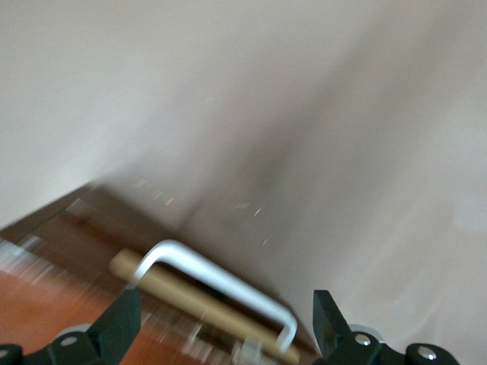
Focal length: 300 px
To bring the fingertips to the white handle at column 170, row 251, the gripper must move 5.3 cm to the left, 0.1 cm up and 8.0 cm forward.
